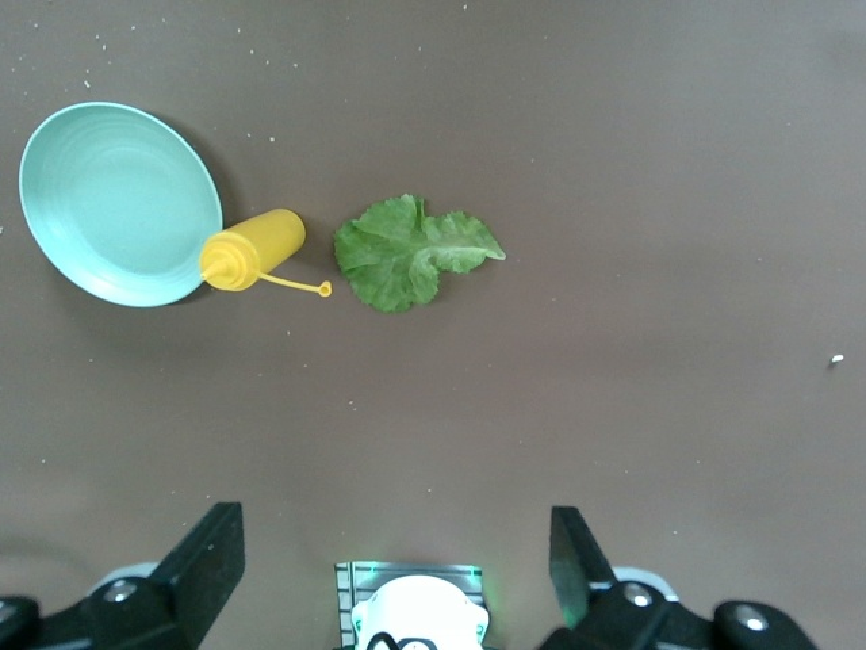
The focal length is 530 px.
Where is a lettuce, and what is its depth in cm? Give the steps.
Position in the image: (393, 251)
Endpoints: (350, 283), (467, 215)
Apparent span = √((467 - 350)² + (283 - 215)²) = 135 px
Real span ≈ 13.9 cm
Depth = focal length · real span / apparent span = 530 · 13.9 / 135 = 54.6 cm
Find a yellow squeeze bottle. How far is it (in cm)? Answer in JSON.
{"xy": [238, 256], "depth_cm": 39.4}
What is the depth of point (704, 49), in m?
0.467
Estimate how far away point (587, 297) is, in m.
0.554
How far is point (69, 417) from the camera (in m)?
0.628
